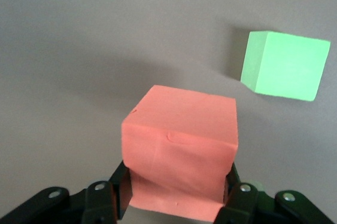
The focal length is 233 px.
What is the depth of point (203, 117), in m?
0.134
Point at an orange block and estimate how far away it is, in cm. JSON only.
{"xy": [180, 148], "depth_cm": 11.8}
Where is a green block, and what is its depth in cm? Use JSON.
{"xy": [287, 64], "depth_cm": 21.1}
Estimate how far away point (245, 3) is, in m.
0.256
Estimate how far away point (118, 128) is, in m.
0.283
